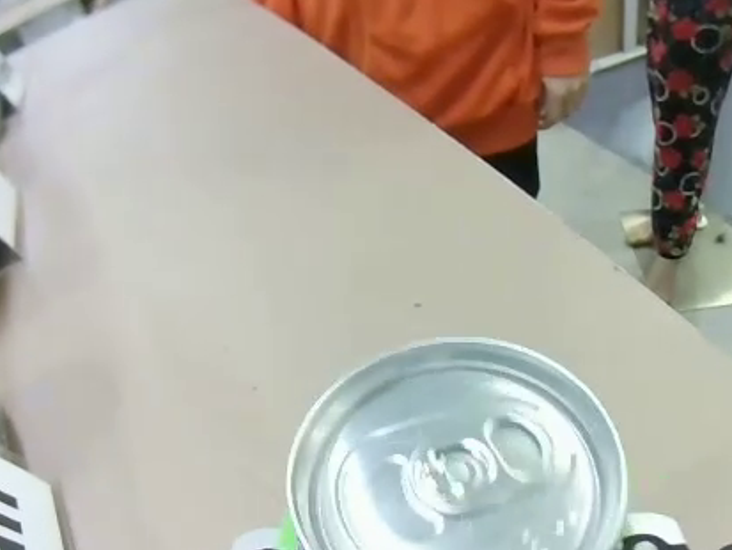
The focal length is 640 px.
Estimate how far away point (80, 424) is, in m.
0.284
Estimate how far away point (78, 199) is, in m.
0.439
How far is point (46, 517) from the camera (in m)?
0.234
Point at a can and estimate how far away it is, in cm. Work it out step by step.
Location: (458, 490)
Opposite edges: (289, 502), (626, 502)
Apparent size = 626 - 289 = 337 px
Physical size: about 5.4 cm
Depth = focal length * physical size / apparent size = 640 * 5.4 / 337 = 10.3 cm
